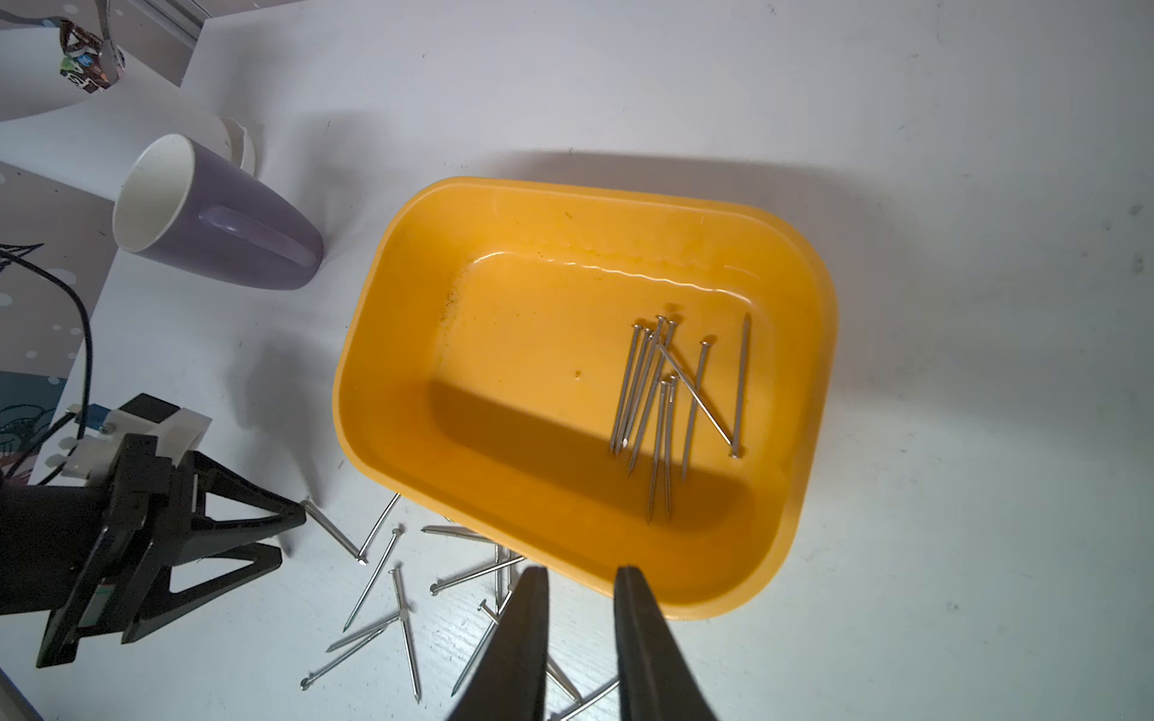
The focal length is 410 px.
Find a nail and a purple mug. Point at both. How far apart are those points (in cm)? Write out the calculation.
Nail: pixel (398, 529), depth ≈ 27.5 cm
Purple mug: pixel (198, 216), depth ≈ 26.0 cm
Gap in the image plane ≈ 22.9 cm
Depth gap = 27.5 − 26.0 = 1.5 cm
Distance = √(gap in the image plane² + depth gap²) = √(22.9² + 1.5²) = 22.9 cm
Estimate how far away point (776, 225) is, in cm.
16.9
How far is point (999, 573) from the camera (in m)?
0.177
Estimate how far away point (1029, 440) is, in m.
0.182
